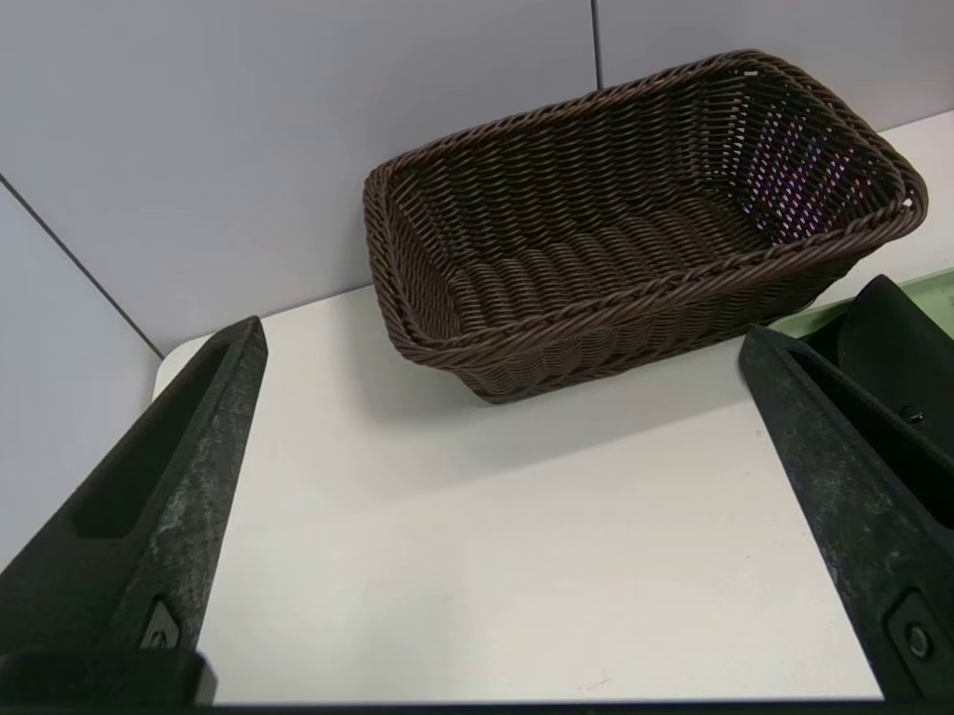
I need the width of the brown basket located at column 613, row 226. Answer in a sentence.
The physical width of the brown basket located at column 613, row 226 comes out to 18.9 cm.
longest dimension the brown basket located at column 613, row 226
Answer in a sentence.
End to end, the brown basket located at column 613, row 226 spans about 29.6 cm.
Quick one: depth of the brown basket located at column 613, row 226? Answer in a sentence.
Relative to the camera, the brown basket located at column 613, row 226 sits at a depth of 49.9 cm.
